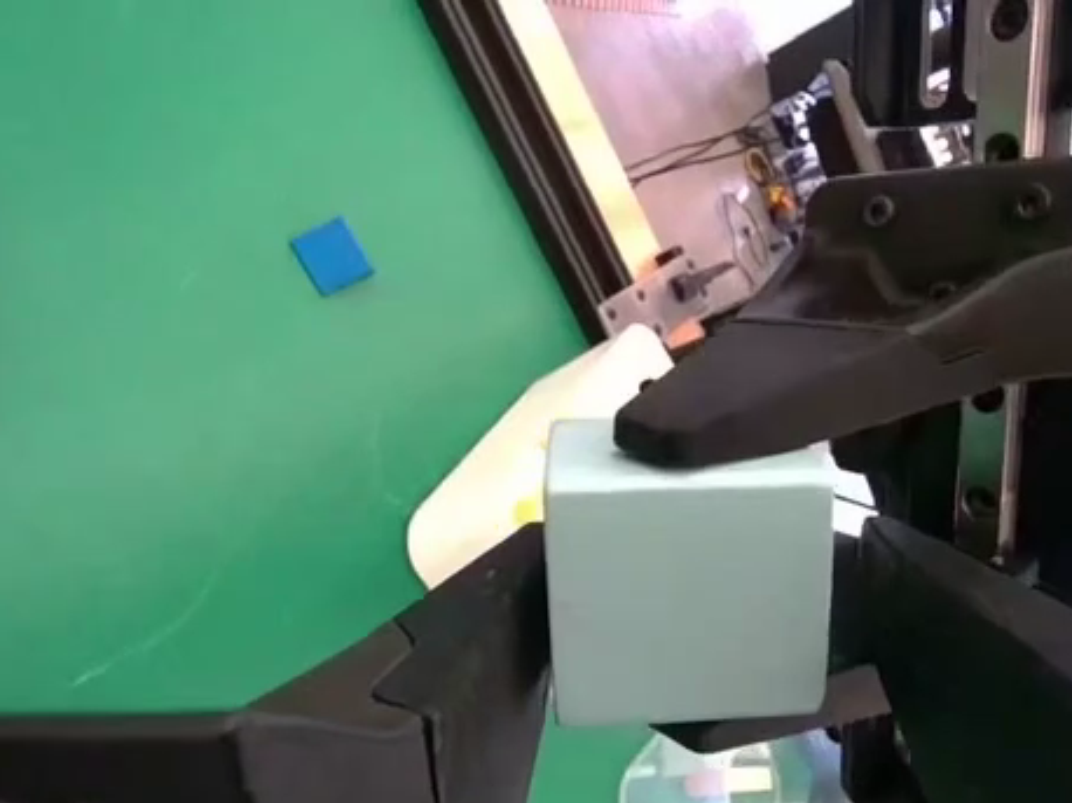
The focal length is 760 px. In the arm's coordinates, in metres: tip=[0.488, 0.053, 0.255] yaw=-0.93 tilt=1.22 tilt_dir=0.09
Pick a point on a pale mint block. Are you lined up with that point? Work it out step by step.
Pale mint block: at (686, 574)
Where the gripper would land, going straight down: (15, 744)
Error right in the picture ≈ -0.021 m (as if seen from straight overhead; perspective puts the point's pixel right of the landing spot)
Error up in the picture ≈ -0.012 m (as if seen from straight overhead; perspective puts the point's pixel above the landing spot)
Picture right, in the arm's axes = (cos(yaw), sin(yaw)) = (cos(-0.93), sin(-0.93)) = (0.598, -0.802)
Picture up, in the arm's axes = (-sin(yaw), cos(yaw)) = (0.802, 0.598)
Move = error right × picture right + error up × picture up = -0.021 × (0.598, -0.802) + (-0.012) × (0.802, 0.598) = (-0.022, 0.010) m
Target = tip + move = (0.488, 0.053) + (-0.022, 0.010) = (0.466, 0.063) m
Distance to move = √((-0.022)² + 0.010²) = 0.024 m
Lined up (within 0.02 m)? 0.024 ≥ 0.02, so no
